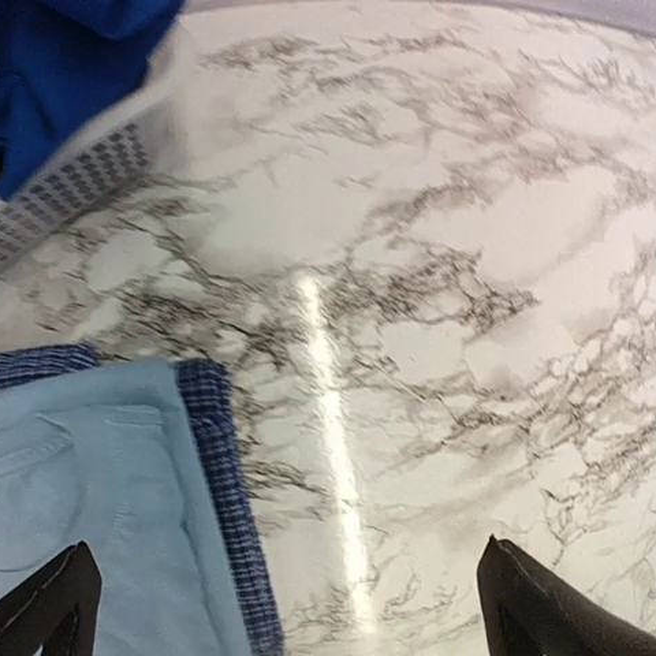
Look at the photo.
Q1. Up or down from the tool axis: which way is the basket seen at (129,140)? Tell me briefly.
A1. It's up in the gripper's frame.

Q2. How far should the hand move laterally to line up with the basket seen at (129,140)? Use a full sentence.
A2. Measured left/right from the fingertips, the basket sits 93 mm to the left.

